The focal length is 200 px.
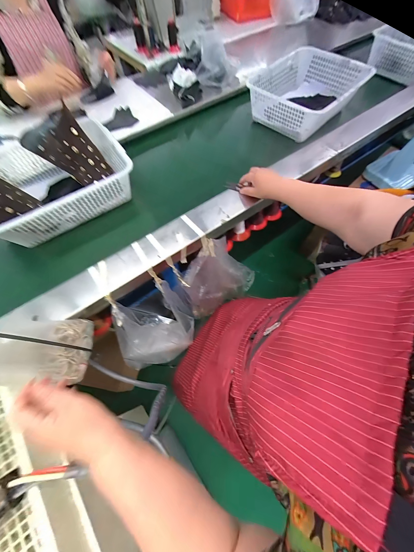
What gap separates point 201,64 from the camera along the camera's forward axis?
0.789 metres

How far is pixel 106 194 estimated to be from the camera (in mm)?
540

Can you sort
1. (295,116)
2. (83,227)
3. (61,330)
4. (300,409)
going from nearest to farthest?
1. (300,409)
2. (61,330)
3. (83,227)
4. (295,116)

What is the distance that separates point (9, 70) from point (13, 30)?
0.373 ft

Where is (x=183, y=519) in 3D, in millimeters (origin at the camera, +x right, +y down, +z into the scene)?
(-24, 248, 206)

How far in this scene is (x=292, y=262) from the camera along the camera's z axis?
4.165 feet

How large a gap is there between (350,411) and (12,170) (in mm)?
903

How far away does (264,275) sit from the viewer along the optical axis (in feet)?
4.151

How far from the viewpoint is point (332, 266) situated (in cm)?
63.7

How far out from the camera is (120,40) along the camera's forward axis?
102.5 centimetres

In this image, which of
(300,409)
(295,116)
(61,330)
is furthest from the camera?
(295,116)

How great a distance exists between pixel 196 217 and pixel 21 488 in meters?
0.561

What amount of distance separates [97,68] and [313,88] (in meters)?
0.852

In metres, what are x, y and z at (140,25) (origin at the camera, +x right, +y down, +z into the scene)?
(-0.296, -1.110, 0.895)

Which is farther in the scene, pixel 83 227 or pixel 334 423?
pixel 83 227

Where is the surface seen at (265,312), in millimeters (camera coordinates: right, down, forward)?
(117, 74, 406)

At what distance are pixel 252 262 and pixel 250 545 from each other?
115.8 centimetres

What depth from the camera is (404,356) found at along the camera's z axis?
0.155m

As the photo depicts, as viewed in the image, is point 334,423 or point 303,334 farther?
point 303,334

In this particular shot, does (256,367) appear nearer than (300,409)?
No

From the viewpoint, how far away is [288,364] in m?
0.212

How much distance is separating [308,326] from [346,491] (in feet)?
0.429

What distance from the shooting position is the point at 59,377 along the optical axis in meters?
0.380
